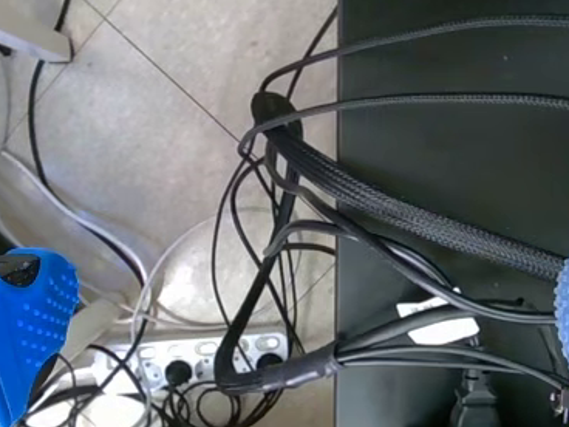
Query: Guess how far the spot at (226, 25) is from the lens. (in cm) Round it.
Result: It's 79 cm away.
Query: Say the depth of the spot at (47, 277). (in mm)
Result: Around 102 mm.
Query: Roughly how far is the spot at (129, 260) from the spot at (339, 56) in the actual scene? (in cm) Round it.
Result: About 58 cm.
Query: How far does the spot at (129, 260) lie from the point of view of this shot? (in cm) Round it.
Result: Its depth is about 83 cm.
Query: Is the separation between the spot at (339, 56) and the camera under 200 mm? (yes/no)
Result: No
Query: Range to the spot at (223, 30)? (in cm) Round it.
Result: The camera is 79 cm from the spot at (223, 30).
